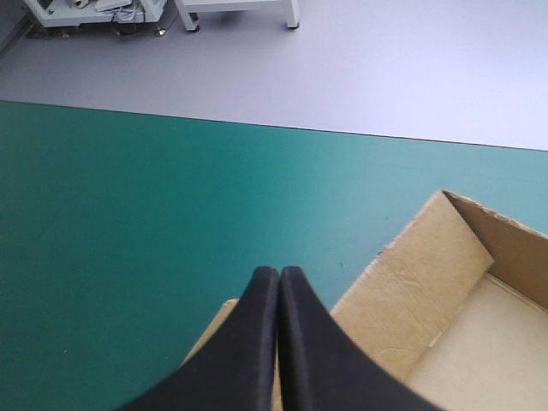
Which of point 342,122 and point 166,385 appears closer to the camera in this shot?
point 166,385

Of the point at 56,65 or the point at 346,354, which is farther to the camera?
the point at 56,65

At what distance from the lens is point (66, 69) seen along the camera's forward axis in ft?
7.203

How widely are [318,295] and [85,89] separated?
1930 millimetres

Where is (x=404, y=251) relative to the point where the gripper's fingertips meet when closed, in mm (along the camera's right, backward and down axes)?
(125, -285, 31)

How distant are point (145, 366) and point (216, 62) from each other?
1.666 m

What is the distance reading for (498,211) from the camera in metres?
0.522

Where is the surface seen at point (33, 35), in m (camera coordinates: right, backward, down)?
(-1.378, -2.459, -0.865)

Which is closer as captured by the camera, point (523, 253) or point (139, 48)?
point (523, 253)

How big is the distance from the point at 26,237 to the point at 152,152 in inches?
9.00

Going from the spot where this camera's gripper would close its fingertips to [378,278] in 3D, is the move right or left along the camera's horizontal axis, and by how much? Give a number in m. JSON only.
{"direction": "right", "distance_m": 0.097}

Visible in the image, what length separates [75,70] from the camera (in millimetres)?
2172

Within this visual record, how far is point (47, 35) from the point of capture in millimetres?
2425

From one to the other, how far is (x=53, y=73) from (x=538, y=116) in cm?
219.3

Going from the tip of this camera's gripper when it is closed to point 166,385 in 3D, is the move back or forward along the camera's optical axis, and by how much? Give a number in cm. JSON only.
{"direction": "back", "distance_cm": 5.7}

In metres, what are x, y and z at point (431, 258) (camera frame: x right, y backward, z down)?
(0.156, -0.420, 0.072)

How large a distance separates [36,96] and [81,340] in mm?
1947

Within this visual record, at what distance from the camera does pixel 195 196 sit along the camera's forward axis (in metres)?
0.632

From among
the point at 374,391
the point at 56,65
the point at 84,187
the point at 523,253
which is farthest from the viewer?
the point at 56,65

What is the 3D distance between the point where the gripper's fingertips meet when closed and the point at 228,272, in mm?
439

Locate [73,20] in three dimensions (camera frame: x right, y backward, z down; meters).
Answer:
(-1.021, -2.183, -0.842)

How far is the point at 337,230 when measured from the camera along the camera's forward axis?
0.551 meters

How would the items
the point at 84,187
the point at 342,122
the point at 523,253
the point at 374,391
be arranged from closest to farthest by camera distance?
the point at 374,391 → the point at 523,253 → the point at 84,187 → the point at 342,122

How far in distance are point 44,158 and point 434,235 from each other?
657mm

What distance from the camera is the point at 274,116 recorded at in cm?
169.5

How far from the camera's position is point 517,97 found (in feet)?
4.967

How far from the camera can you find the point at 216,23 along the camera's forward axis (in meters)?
2.148
